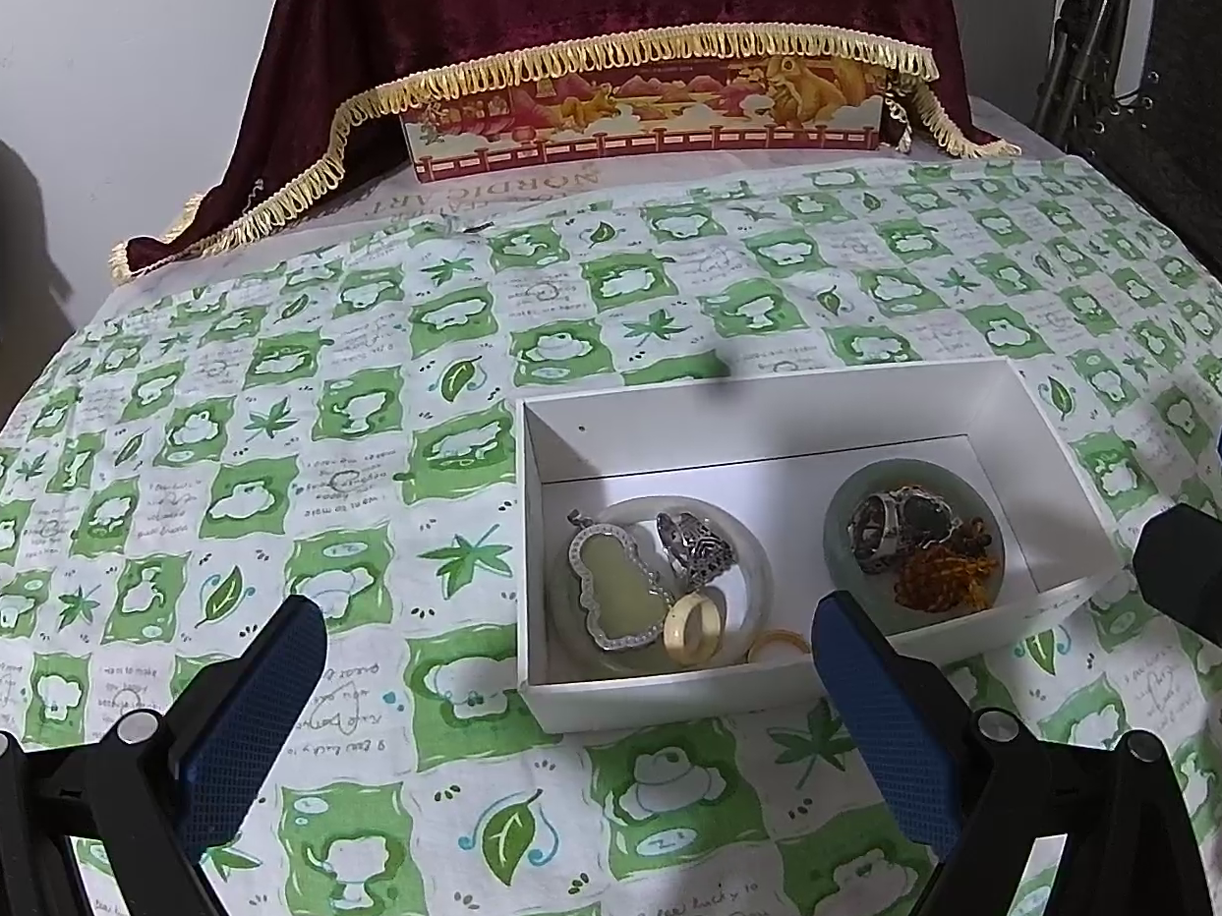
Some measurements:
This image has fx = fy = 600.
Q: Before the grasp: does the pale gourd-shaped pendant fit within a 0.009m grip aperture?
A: No
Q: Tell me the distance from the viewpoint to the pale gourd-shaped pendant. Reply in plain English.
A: I'd say 0.18m.
